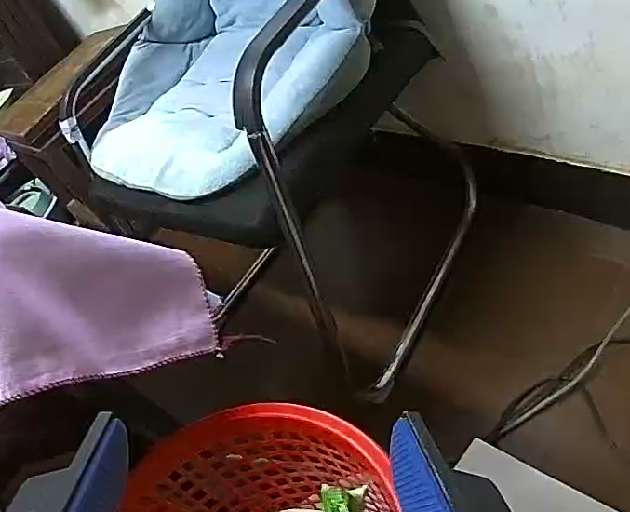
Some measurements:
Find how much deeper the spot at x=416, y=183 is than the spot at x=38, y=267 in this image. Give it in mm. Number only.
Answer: 1014
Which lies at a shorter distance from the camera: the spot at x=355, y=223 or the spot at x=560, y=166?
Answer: spot at x=560, y=166
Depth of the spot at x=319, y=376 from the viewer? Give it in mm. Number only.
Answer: 1025
